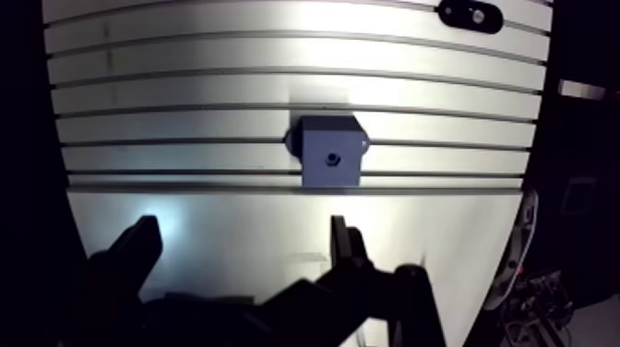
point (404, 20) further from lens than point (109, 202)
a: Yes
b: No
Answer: b: No
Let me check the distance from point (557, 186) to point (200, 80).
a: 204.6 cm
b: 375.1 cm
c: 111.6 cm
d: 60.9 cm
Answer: a: 204.6 cm
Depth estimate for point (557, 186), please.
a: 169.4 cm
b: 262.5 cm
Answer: a: 169.4 cm
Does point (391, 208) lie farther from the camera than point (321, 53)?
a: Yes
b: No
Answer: a: Yes
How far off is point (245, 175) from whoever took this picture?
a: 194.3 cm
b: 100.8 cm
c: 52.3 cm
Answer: c: 52.3 cm
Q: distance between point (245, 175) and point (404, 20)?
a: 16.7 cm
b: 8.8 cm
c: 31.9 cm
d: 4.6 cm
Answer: c: 31.9 cm
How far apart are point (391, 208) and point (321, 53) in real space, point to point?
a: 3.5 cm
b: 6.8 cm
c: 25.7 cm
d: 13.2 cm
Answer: c: 25.7 cm
